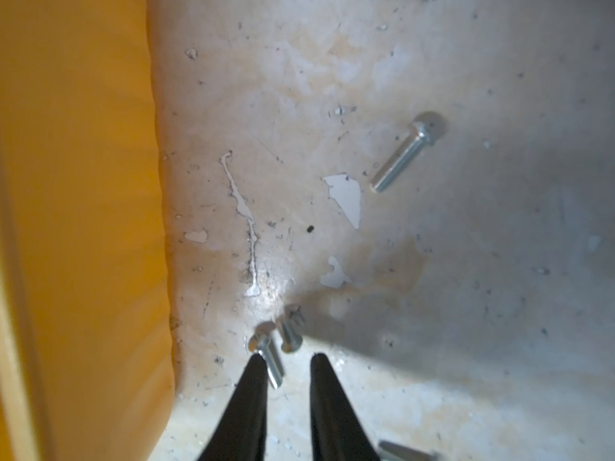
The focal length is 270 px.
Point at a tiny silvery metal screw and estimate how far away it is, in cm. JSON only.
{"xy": [259, 343], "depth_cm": 11.3}
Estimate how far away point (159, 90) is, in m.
0.105
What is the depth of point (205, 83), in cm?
10.0
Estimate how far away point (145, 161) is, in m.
0.100
